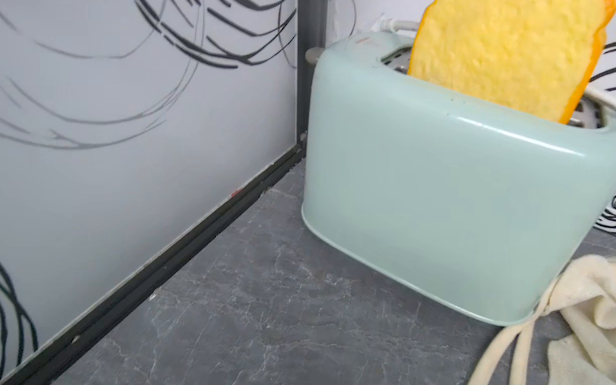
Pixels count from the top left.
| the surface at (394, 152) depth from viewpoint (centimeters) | 22.5 |
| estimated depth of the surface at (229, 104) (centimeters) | 39.3 |
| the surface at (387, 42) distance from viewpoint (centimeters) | 27.2 |
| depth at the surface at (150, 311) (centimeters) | 26.9 |
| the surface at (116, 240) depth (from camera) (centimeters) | 32.0 |
